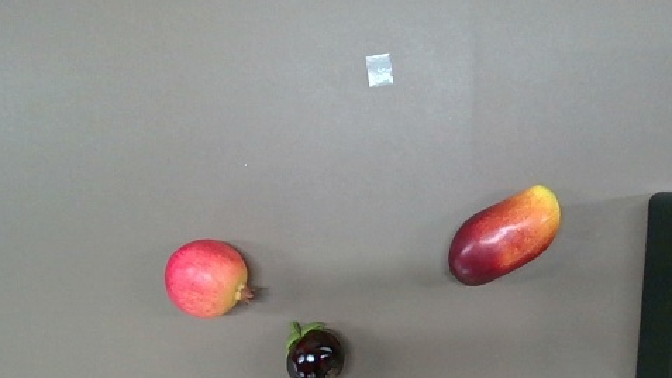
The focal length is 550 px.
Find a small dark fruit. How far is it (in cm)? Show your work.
Location: (314, 361)
Endpoints: (288, 354), (344, 357)
Apparent size = √((344 − 288)² + (357 − 354)²) = 56 px
Actual size ≈ 5.6 cm
Distance = focal length × actual size ÷ apparent size = 550 × 5.6 ÷ 56 = 55.0 cm
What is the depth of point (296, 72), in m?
0.54
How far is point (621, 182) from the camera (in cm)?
54.2
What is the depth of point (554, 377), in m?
0.58
